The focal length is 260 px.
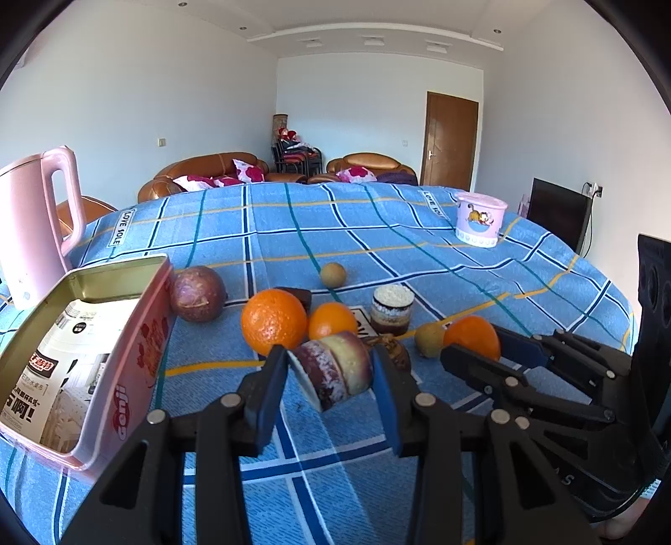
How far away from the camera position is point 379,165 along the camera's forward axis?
3474mm

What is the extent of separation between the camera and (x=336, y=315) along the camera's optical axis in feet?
0.559

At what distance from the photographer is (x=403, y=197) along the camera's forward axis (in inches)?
19.39

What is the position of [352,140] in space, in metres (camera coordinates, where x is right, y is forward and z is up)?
(0.407, 3.738, 2.426)

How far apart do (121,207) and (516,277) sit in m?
2.737

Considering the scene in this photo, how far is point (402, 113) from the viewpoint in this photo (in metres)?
3.341

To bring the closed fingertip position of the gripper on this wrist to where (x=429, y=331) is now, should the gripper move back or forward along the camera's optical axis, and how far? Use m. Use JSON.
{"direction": "forward", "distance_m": 0.045}

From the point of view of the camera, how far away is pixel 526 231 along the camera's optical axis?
1.230 ft

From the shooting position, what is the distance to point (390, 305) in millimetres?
186

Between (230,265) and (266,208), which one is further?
(266,208)

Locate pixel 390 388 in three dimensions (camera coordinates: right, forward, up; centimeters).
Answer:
(2.2, 8.6, -3.7)

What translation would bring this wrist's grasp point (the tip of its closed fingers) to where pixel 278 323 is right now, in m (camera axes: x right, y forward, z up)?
(-0.031, 0.028, 0.011)

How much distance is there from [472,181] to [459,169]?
0.970ft

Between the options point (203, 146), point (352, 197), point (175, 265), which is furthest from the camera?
point (203, 146)

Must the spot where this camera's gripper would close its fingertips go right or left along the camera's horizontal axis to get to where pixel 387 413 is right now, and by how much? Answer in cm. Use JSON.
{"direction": "right", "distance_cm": 2.1}

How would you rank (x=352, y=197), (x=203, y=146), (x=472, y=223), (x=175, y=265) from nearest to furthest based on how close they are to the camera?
(x=175, y=265) → (x=472, y=223) → (x=352, y=197) → (x=203, y=146)

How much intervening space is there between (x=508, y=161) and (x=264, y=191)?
12.312ft

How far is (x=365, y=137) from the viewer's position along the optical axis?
366.6 cm

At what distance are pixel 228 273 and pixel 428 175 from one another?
4.299 meters

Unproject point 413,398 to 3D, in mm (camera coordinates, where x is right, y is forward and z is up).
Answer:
(29, 78, -38)

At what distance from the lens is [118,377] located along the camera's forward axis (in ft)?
0.317

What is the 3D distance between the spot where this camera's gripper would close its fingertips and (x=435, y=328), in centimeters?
9.3

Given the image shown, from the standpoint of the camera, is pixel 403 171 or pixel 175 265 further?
pixel 403 171

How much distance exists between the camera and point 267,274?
0.268m

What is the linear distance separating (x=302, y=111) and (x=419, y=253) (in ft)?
14.856

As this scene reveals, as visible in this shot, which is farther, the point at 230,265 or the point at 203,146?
the point at 203,146

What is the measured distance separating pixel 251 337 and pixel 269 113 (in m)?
4.649
